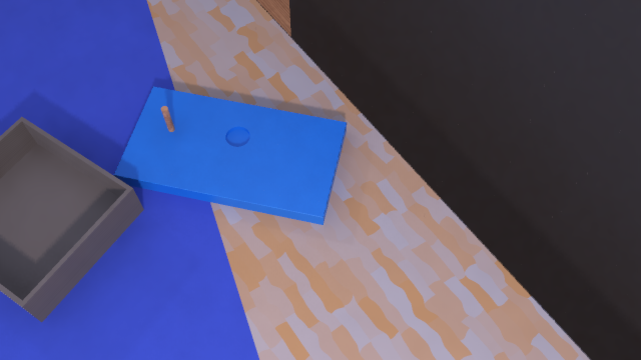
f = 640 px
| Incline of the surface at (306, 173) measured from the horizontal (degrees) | 0 |
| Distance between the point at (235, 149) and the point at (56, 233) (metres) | 0.19 |
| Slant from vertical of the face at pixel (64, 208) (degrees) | 90 |
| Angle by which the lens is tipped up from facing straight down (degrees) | 30 |
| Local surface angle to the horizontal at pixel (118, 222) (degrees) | 90 |
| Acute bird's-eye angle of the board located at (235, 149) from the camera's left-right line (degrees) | 13 |
